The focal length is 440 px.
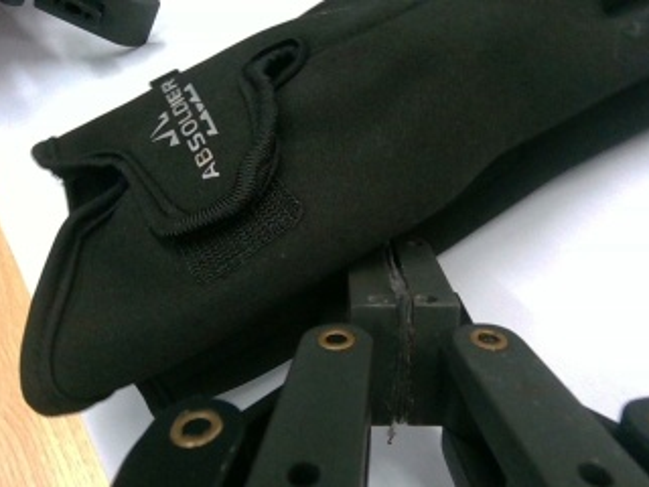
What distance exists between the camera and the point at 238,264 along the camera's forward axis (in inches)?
3.80

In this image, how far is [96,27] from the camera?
17.8cm

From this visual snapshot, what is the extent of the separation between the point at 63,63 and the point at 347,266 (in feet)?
0.607

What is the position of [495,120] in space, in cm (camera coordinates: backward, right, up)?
(-9.8, 3.9, 2.8)

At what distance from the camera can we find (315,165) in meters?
0.095

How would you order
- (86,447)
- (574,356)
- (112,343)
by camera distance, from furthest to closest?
(86,447) > (574,356) > (112,343)

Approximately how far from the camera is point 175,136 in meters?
0.101

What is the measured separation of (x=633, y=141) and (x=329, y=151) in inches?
3.72

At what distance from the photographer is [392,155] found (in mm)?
95

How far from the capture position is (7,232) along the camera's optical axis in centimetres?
16.4

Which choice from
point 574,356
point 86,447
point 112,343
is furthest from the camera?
point 86,447

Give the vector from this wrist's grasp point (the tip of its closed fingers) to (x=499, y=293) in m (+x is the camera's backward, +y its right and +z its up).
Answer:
(-0.002, 0.032, -0.007)

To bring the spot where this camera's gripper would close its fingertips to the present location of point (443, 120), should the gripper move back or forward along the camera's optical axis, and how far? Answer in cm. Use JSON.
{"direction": "back", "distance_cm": 1.8}

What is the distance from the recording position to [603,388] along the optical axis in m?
0.104

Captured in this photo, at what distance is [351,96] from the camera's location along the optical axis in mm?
95

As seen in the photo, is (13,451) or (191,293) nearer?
(191,293)

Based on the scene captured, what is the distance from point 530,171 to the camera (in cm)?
12.0

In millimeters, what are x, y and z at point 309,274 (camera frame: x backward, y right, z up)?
(-90, -3, -6)

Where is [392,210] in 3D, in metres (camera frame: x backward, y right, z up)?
(-0.091, 0.014, 0.007)

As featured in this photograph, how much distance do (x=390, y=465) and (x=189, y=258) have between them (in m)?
0.059

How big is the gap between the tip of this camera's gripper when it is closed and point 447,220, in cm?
2.3

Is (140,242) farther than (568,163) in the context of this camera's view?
No

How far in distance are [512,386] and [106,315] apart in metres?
0.075

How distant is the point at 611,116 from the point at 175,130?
0.119 m

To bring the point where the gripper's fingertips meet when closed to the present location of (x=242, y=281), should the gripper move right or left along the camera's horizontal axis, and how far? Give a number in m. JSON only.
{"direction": "left", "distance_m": 0.033}

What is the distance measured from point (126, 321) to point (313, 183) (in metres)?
0.052

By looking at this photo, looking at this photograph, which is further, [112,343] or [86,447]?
[86,447]
